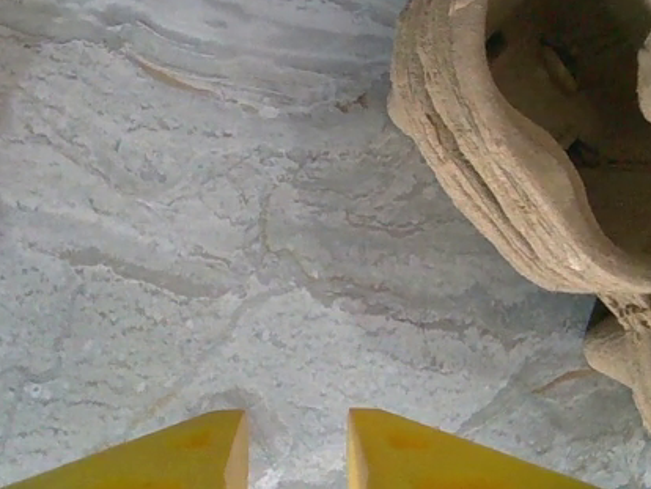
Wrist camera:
closest between the spot at pixel (615, 60) and the spot at pixel (2, 230) - the spot at pixel (2, 230)
closer to camera (the spot at pixel (294, 54) vs the spot at pixel (21, 401)) - the spot at pixel (21, 401)
the spot at pixel (206, 379) z-depth - 18 cm
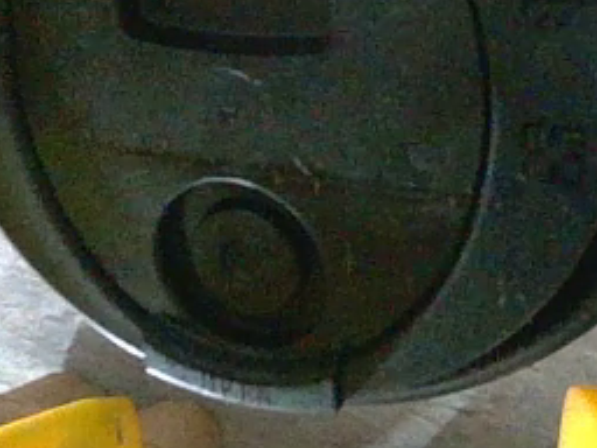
closest between the spot at pixel (299, 187) and the spot at pixel (504, 400) - the spot at pixel (299, 187)
closer to camera (the spot at pixel (190, 320) vs the spot at pixel (532, 381)) - the spot at pixel (190, 320)
the spot at pixel (430, 360) z-depth - 9 cm
